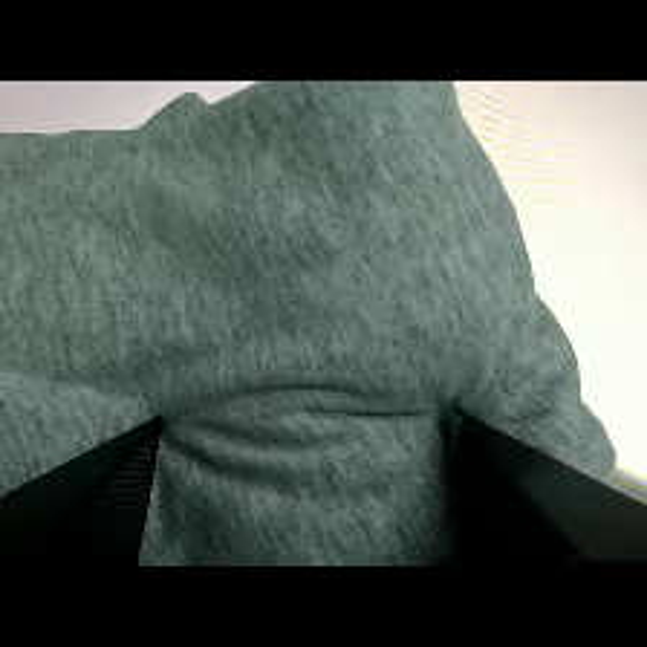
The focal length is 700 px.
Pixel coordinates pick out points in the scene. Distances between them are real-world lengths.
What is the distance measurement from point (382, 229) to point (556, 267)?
3.51 inches

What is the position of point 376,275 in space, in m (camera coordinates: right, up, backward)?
(0.012, 0.009, -0.111)

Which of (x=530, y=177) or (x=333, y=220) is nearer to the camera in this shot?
(x=333, y=220)

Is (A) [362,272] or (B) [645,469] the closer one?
(A) [362,272]

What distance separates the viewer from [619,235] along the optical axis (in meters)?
0.182

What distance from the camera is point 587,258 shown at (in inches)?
7.17

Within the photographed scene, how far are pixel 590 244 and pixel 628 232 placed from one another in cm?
1.0

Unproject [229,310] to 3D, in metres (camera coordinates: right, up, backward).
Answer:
(-0.012, 0.004, -0.116)

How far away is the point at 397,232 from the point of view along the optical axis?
4.38 inches

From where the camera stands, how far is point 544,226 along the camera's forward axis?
0.186 meters

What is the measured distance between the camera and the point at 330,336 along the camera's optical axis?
0.110 meters

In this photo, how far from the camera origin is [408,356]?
0.109 m

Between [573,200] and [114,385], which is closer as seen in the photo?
[114,385]

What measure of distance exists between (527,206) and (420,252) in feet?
0.296

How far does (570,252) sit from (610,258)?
0.010m

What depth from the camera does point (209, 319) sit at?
0.380 ft

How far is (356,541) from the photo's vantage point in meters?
0.104

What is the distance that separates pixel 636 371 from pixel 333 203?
0.103 metres

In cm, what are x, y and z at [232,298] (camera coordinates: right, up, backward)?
(-1.2, 0.6, -11.6)

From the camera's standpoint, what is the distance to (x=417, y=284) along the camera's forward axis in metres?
0.110
